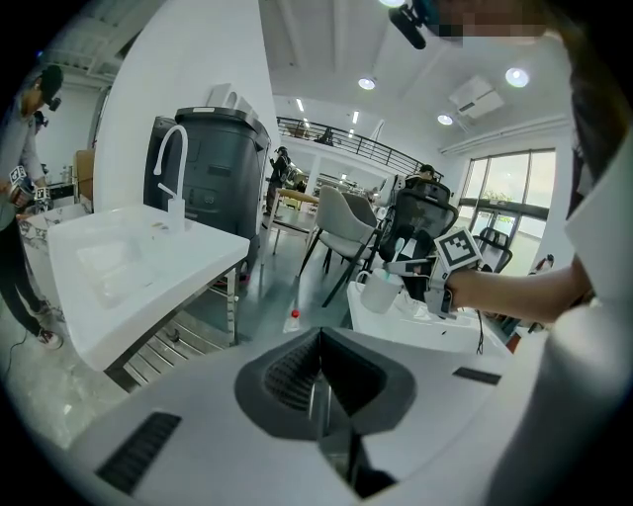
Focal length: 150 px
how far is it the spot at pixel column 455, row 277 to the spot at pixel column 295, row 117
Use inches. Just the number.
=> 299.4
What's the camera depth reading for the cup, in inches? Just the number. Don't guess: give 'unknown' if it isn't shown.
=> 13.1
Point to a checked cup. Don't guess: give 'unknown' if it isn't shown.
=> unknown
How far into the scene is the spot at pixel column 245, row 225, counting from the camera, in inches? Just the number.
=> 35.5
